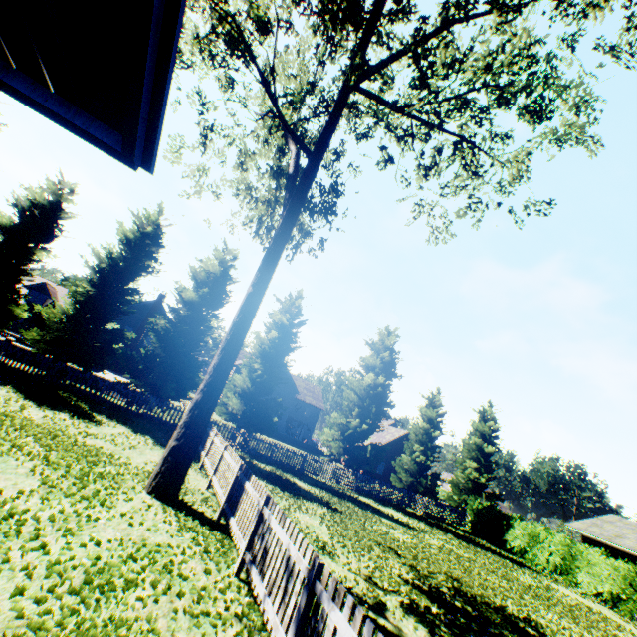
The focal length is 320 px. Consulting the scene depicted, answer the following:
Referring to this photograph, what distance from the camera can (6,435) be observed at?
7.68m

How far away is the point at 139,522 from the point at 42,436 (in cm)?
455

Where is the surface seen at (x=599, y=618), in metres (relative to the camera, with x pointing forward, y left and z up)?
(14.55, -12.85, -13.71)

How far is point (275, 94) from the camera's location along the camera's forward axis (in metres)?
10.0

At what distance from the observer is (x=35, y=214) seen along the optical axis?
1789 centimetres

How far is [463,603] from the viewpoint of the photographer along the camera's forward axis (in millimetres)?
9195

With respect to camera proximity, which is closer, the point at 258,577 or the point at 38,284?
the point at 258,577

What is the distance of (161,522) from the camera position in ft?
22.1

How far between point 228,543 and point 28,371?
1521cm

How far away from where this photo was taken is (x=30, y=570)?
398 centimetres

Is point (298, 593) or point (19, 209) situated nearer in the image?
point (298, 593)

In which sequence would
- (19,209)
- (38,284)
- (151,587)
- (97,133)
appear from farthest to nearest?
(38,284) > (19,209) > (151,587) > (97,133)

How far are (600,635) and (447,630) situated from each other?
33.4 feet

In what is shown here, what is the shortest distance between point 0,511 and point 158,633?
313cm

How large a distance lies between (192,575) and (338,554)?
17.3 ft

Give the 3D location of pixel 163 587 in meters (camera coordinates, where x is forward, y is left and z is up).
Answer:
(4.82, 2.34, -4.08)

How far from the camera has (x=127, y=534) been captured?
580 cm

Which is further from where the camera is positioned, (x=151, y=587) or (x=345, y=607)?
(x=151, y=587)

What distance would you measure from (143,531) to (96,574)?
179cm

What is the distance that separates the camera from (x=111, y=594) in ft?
13.7

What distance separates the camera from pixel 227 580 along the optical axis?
570 centimetres

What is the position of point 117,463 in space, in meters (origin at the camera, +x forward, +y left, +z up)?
(8.91, 5.61, -4.05)

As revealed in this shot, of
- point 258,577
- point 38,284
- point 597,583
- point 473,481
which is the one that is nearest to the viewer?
point 258,577
